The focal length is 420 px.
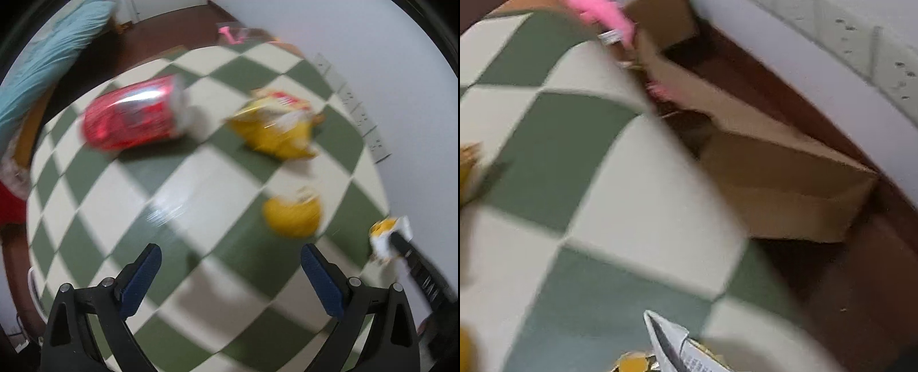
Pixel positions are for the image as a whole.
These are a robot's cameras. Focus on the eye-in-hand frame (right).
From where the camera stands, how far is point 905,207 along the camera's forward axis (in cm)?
53.4

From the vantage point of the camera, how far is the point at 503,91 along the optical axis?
0.848 feet

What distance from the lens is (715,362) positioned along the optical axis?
109 mm

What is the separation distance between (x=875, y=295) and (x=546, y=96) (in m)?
0.50

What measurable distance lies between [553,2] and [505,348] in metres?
0.27

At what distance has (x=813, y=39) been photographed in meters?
0.53

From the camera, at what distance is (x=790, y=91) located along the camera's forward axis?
0.67m

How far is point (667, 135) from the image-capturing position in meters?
0.21

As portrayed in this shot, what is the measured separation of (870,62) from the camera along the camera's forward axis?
446mm

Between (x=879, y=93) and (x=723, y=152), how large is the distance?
8.64 inches

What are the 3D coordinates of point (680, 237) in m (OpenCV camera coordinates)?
(-0.003, 0.021, 0.171)

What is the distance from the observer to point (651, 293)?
0.16 meters

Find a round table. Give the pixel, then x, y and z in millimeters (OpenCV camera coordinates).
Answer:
[576,228], at (-50, 18, 186)

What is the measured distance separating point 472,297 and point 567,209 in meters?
0.06

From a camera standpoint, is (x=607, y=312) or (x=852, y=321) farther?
(x=852, y=321)

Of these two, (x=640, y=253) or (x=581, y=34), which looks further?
(x=581, y=34)

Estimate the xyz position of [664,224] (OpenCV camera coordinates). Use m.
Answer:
(-0.010, 0.016, 0.176)

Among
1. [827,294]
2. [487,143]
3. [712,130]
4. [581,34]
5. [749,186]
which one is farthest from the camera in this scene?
[827,294]
